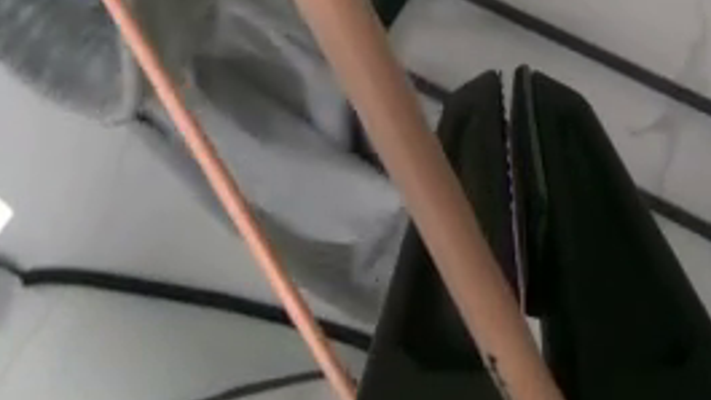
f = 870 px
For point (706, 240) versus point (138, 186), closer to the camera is point (706, 240).
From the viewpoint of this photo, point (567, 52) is 1.101 meters away.
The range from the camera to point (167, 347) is 1.104 meters.
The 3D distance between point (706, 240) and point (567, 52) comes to 0.295 meters.
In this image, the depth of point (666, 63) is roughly 1.069 meters.
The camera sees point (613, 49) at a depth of 1.090 meters.
